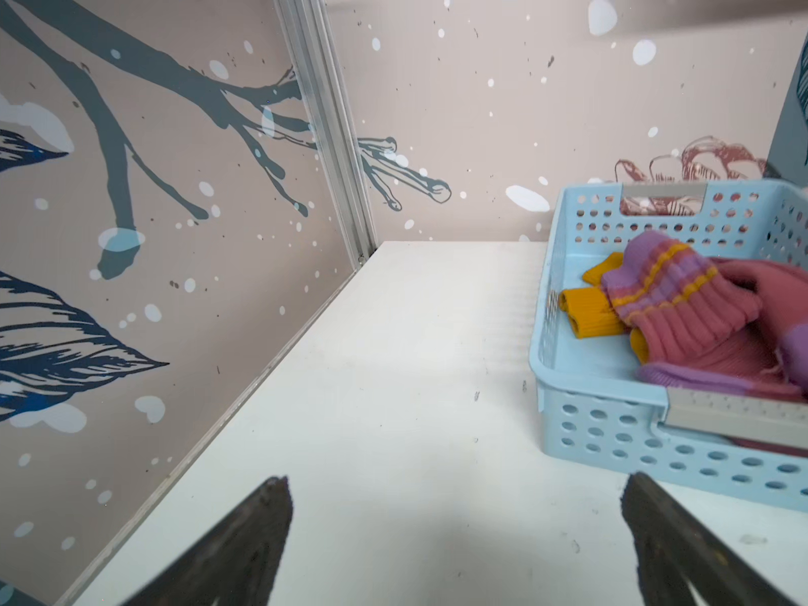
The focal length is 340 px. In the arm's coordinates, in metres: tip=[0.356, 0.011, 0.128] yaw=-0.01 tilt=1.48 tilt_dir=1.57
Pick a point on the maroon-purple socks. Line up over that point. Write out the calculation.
Maroon-purple socks: at (703, 314)
Spot straight below the gripper: below the image
Offset right in the image ≈ 0.162 m
Offset up in the image ≈ 0.130 m
Image right, in the arm's axes = (cos(yaw), sin(yaw)) = (cos(-0.01), sin(-0.01)) = (1.000, -0.010)
Image up, in the arm's axes = (-sin(yaw), cos(yaw)) = (0.010, 1.000)
Move = offset right * image right + offset up * image up = 0.162 * (1.000, -0.010) + 0.130 * (0.010, 1.000) = (0.163, 0.128) m
Target = tip + move = (0.356, 0.011) + (0.163, 0.128) = (0.519, 0.139) m
Distance to move = sqrt(0.163^2 + 0.128^2) = 0.207 m
Already lined up (within 0.02 m)? 0.207 >= 0.02, so no
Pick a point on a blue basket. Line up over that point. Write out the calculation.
Blue basket: at (541, 341)
Spot straight below the gripper: below the image
Offset right in the image ≈ 0.048 m
Offset up in the image ≈ 0.099 m
Image right, in the arm's axes = (cos(yaw), sin(yaw)) = (cos(-0.01), sin(-0.01)) = (1.000, -0.010)
Image up, in the arm's axes = (-sin(yaw), cos(yaw)) = (0.010, 1.000)
Move = offset right * image right + offset up * image up = 0.048 * (1.000, -0.010) + 0.099 * (0.010, 1.000) = (0.049, 0.099) m
Target = tip + move = (0.356, 0.011) + (0.049, 0.099) = (0.405, 0.110) m
Distance to move = sqrt(0.049^2 + 0.099^2) = 0.110 m
Already lined up (within 0.02 m)? 0.110 >= 0.02, so no
